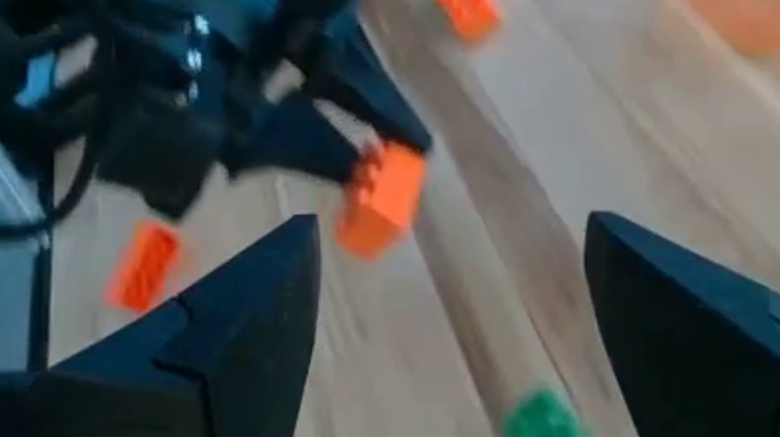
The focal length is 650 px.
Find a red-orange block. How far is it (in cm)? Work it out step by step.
Location: (138, 285)
Edge pixels: (123, 256), (166, 278)
Span in the image = sqrt((166 - 123)^2 + (278 - 256)^2) = 48 px
Actual span: about 3.5 cm
Distance from the camera = focal length * actual span / span in the image = 650 * 3.5 / 48 = 47.4 cm
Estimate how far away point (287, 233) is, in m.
0.096
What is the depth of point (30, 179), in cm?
60.8
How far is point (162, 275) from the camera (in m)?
0.492
